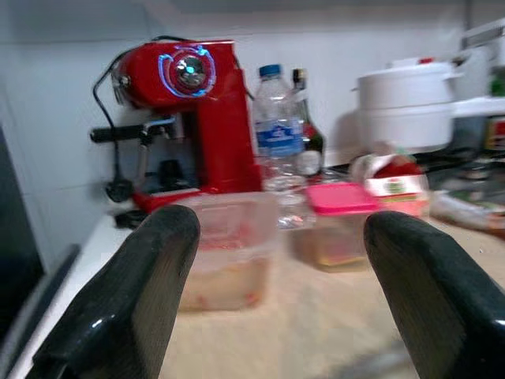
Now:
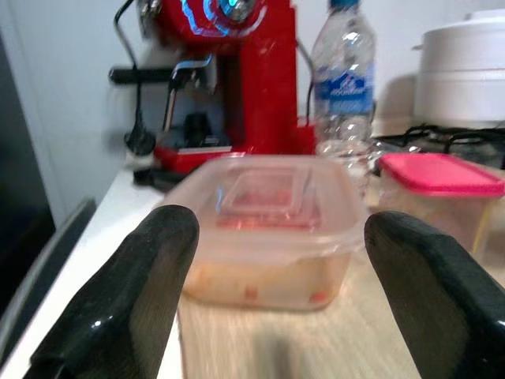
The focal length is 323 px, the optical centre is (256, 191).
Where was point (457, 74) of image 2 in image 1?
[384, 111]
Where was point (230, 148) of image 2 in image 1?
[197, 188]
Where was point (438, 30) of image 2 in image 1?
[367, 76]
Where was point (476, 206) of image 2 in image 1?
[365, 220]
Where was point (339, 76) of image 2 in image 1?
[272, 127]
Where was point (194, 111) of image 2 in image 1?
[167, 159]
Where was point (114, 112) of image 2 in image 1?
[95, 165]
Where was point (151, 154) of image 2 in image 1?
[129, 199]
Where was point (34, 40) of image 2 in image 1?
[22, 110]
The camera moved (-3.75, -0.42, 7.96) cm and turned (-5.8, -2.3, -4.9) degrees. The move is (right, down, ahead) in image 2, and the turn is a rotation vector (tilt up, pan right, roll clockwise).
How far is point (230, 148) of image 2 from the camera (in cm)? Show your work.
Same point in image 1: (197, 188)
Lens distortion: small
With the camera's turn undone = (197, 188) rotated by (5.8, 2.3, 4.9) degrees = (212, 151)
Parallax in x = 212 - 230 = -18 px
Pixels from centre = 212 - 256 = -44 px
Depth = (focal length * move right - pixels from centre * move ahead) / parallax = (323 * (-3.75) - (-44) * 7.96) / (-18) = (-1211.25 - (-350.24)) / (-18) = -861.01 / (-18) = 47.8 cm
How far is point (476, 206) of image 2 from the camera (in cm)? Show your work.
Same point in image 1: (365, 220)
Lens distortion: small
With the camera's turn undone = (365, 220) rotated by (5.8, 2.3, 4.9) degrees = (377, 197)
Parallax in x = 377 - 476 = -99 px
Pixels from centre = 377 - 256 = 121 px
Depth = (focal length * move right - pixels from centre * move ahead) / parallax = (323 * (-3.75) - 121 * 7.96) / (-99) = (-1211.25 - 963.16) / (-99) = -2174.41 / (-99) = 22.0 cm
